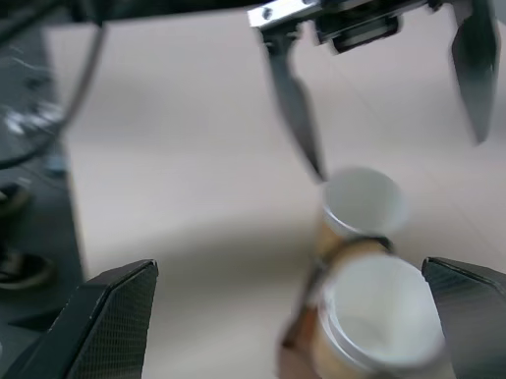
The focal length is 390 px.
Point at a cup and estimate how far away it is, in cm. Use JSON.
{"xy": [365, 203], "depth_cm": 32.7}
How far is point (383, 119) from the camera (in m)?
0.504
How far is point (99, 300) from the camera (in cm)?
7.2
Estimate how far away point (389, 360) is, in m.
0.221
